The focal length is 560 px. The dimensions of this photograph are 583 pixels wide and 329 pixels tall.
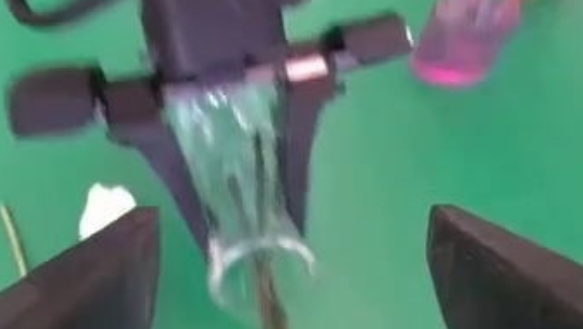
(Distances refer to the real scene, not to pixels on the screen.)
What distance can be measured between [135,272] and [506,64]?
1.624 ft

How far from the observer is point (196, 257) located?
400mm

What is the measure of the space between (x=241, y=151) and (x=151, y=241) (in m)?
0.169

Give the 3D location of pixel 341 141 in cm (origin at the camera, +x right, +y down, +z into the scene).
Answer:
(4.0, -1.9, 46.2)

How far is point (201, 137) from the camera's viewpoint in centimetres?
25.5

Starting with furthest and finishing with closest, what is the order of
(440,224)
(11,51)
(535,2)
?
(535,2), (11,51), (440,224)

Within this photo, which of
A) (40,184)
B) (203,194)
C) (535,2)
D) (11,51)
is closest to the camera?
(203,194)

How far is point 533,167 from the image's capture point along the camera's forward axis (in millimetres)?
468

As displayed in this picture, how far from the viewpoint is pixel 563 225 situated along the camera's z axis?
444 mm

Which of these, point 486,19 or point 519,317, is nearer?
point 519,317

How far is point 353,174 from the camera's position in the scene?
44.7 centimetres

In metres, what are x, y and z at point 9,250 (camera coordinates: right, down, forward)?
(-0.201, 0.061, 0.386)

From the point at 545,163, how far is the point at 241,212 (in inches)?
12.10

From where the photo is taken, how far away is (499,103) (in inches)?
19.59

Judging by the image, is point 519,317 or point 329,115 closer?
point 519,317

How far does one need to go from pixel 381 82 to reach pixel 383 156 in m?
0.076

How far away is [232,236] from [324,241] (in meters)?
0.165

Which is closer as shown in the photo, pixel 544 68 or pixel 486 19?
pixel 486 19

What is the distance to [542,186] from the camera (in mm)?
460

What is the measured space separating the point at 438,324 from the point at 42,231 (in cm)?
28.6

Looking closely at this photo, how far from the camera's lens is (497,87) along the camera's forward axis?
1.658 ft

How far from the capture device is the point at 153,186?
42.3 centimetres

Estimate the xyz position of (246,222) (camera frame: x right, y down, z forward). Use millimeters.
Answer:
(-21, 27, 264)
